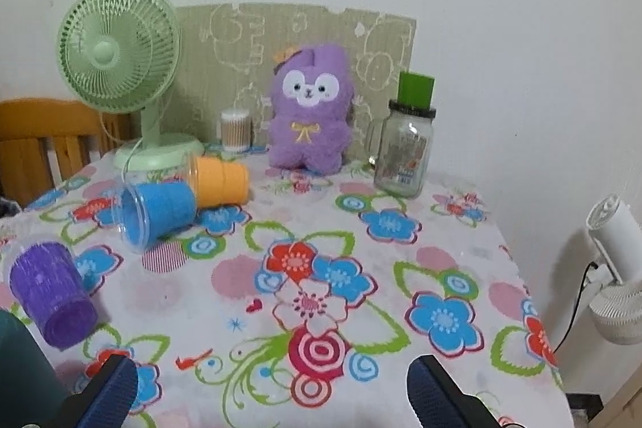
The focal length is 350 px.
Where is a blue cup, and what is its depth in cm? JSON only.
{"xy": [154, 211], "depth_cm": 35.0}
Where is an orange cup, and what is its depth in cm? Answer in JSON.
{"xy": [218, 183], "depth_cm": 41.9}
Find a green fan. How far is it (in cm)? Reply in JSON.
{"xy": [119, 35], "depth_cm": 39.6}
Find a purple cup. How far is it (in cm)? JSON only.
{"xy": [46, 283], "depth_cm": 23.9}
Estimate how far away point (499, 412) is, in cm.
21.5
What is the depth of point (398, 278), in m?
0.350
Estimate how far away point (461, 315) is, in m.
0.306
